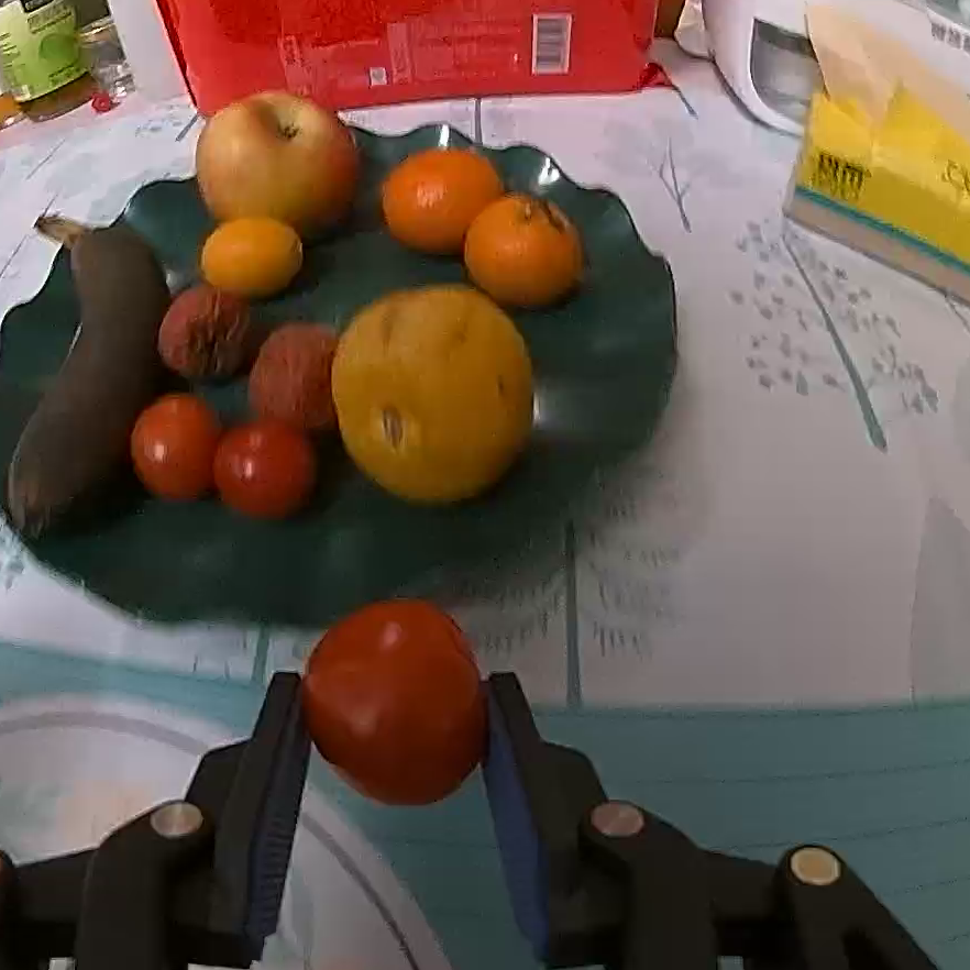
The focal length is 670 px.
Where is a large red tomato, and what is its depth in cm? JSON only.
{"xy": [393, 684], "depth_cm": 10.5}
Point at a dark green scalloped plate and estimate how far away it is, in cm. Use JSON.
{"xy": [607, 346], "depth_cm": 19.8}
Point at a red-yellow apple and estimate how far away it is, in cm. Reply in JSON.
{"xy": [271, 153], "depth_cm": 21.8}
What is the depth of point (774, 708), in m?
0.148
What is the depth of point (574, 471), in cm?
16.5
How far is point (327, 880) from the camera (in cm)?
14.0
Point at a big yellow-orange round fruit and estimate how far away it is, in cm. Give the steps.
Location: (430, 376)
Edge pixels: (418, 289), (450, 501)
Apparent size = √((450 - 418)² + (501 - 289)²) = 214 px
Physical size ≈ 5.3 cm
Distance = focal length · physical size / apparent size = 670 · 5.3 / 214 = 16.6 cm
